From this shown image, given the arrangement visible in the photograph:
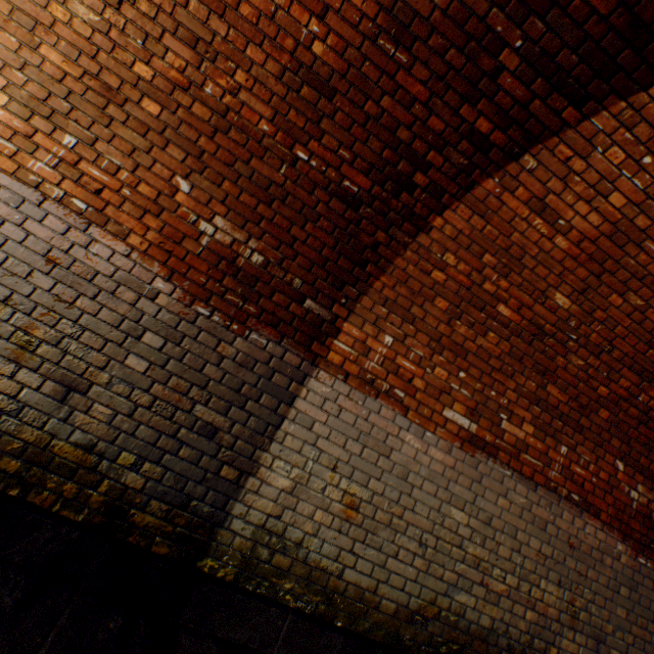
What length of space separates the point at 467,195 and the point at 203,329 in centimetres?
242

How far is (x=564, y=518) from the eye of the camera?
3184 mm

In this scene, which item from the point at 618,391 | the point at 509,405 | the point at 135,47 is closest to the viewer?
the point at 135,47

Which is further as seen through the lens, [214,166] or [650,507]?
[650,507]

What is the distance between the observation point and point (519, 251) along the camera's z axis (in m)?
2.94

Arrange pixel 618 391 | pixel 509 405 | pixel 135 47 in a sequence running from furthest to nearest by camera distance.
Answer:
pixel 618 391 → pixel 509 405 → pixel 135 47

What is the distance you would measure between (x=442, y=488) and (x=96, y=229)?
134 inches

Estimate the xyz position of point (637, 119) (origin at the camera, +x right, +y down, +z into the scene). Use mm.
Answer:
(2206, -1479, 2326)

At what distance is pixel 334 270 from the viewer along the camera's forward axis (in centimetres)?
278

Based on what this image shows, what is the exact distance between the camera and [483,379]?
3.09 m

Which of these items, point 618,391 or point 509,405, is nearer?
point 509,405

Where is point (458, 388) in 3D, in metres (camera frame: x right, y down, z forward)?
(1.21, 0.57, 3.01)

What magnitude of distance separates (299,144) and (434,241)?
139 cm

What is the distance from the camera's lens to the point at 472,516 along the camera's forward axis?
288 centimetres

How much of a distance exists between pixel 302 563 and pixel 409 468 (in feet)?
3.56

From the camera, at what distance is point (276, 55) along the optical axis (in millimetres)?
2434

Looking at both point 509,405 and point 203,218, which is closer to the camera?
point 203,218

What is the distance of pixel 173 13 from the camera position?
2.35 metres

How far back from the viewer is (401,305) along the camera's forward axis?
2.91m

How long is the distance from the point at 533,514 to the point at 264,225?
3.59 meters

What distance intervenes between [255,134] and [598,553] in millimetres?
5020

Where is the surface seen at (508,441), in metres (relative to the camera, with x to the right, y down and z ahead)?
(1.72, 1.09, 3.11)

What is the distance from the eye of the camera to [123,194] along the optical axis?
7.81 ft
